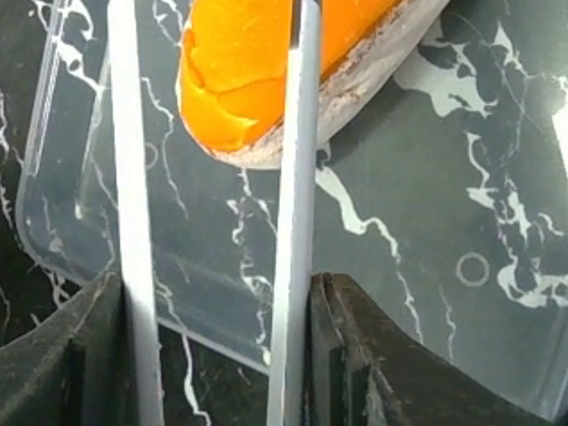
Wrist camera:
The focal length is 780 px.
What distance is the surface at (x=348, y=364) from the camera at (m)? 0.100
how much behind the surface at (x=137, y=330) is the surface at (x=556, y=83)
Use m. 0.109
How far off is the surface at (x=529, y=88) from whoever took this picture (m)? 0.247
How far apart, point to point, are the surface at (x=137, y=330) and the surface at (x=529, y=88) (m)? 0.164
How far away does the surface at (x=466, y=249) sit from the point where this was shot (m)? 0.261
